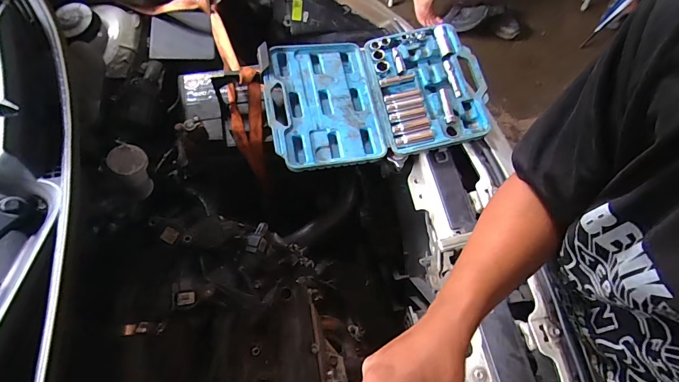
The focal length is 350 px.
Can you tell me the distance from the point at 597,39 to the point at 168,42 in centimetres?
208.4

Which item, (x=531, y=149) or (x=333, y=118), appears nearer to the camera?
(x=531, y=149)

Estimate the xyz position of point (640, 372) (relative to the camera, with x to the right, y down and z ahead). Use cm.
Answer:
(26.6, 16.0, 31.0)

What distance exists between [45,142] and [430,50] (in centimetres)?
62.1

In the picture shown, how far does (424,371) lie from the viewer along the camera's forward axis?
0.967ft

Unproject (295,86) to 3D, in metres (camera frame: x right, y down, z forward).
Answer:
(-0.078, -0.187, 0.626)

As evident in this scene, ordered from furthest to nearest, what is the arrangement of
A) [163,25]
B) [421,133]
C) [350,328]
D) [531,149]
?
[350,328], [163,25], [421,133], [531,149]

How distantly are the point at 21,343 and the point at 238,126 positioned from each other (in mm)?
427

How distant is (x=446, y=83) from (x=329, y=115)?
226mm

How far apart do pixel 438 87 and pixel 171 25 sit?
55.0cm

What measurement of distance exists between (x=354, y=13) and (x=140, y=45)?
1.441 feet

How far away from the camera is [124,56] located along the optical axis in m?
0.681

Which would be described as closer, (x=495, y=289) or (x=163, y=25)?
(x=495, y=289)

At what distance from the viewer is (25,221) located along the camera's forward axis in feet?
1.337

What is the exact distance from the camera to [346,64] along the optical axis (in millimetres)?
674

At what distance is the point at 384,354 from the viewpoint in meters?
0.315

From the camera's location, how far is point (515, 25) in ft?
5.931

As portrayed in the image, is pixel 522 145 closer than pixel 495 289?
No

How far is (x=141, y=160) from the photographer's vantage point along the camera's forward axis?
52.1 centimetres

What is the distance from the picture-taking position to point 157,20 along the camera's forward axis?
0.705m

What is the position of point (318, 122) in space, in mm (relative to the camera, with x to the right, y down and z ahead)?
(-36, -120, 611)

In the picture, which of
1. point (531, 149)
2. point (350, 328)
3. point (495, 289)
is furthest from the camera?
point (350, 328)

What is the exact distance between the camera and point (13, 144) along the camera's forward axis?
40.4cm
